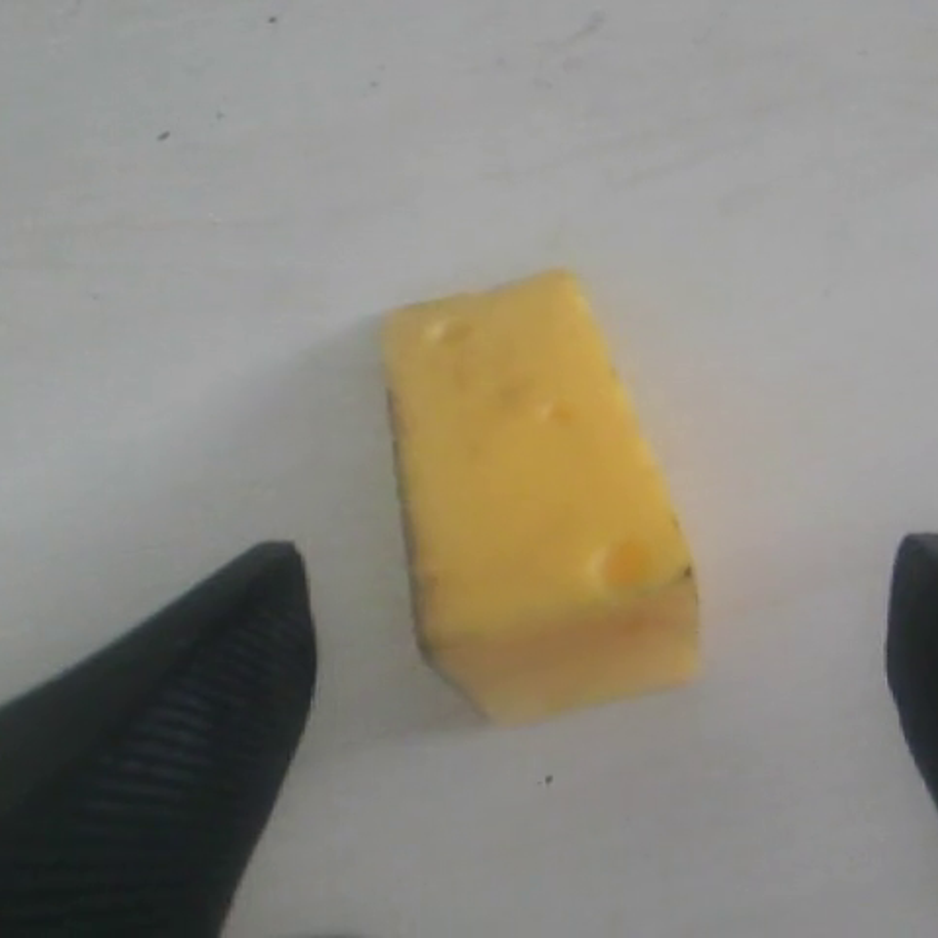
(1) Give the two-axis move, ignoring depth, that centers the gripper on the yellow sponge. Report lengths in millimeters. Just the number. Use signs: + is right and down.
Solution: (-10, -21)
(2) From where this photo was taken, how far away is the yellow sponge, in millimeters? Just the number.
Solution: 121
